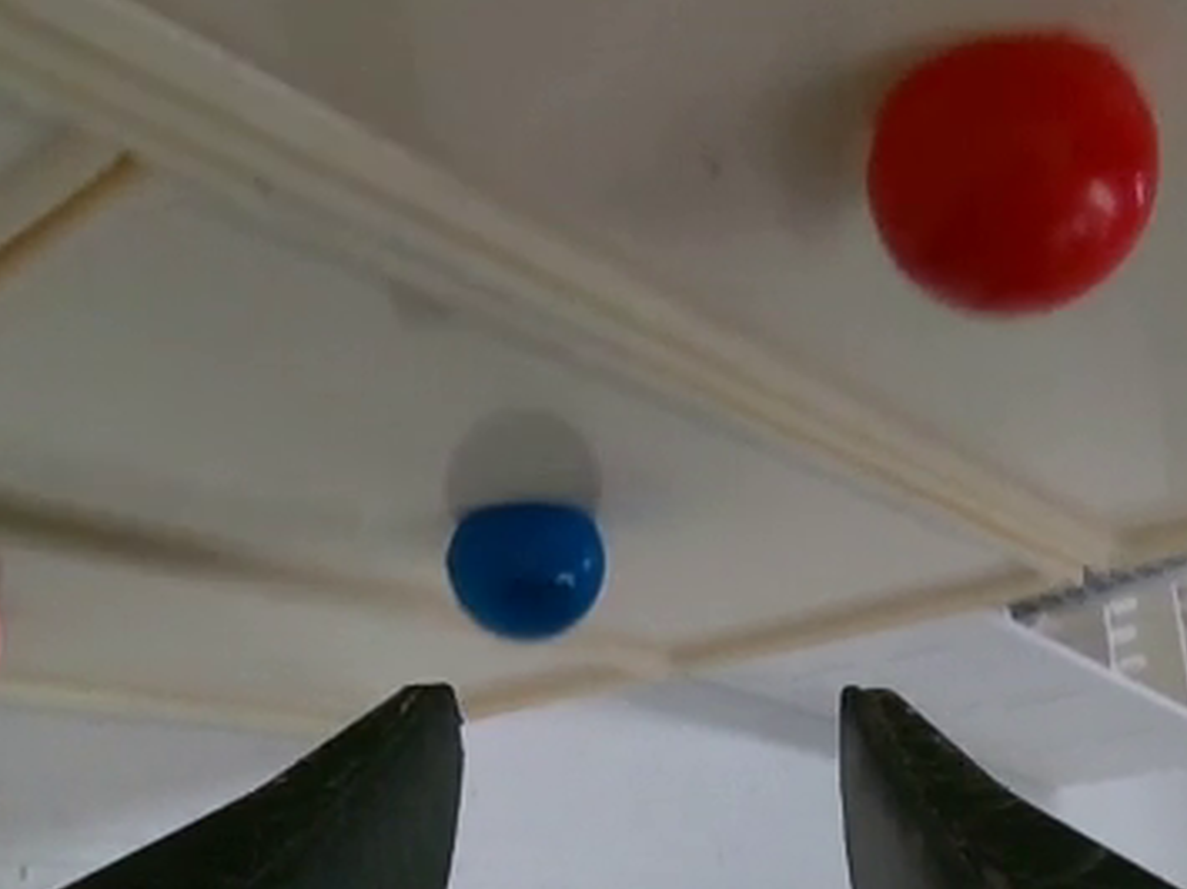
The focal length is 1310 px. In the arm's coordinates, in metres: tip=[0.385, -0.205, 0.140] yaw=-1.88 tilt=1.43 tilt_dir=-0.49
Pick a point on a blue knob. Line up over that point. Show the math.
Blue knob: at (523, 569)
Spot straight below the gripper: (50, 870)
Offset right in the image ≈ -0.010 m (as if seen from straight overhead; perspective puts the point's pixel right of the landing spot)
Offset up in the image ≈ 0.018 m
Image right, in the arm's axes = (cos(yaw), sin(yaw)) = (cos(-1.88), sin(-1.88)) = (-0.304, -0.953)
Image up, in the arm's axes = (-sin(yaw), cos(yaw)) = (0.953, -0.304)
Move = offset right * image right + offset up * image up = -0.010 * (-0.304, -0.953) + 0.018 * (0.953, -0.304) = (0.020, 0.004) m
New position = tip + move = (0.385, -0.205) + (0.020, 0.004) = (0.405, -0.201) m
Distance to move = sqrt(0.020^2 + 0.004^2) = 0.02040 m
Already lined up (within 0.02 m)? 0.02040 >= 0.02, so no
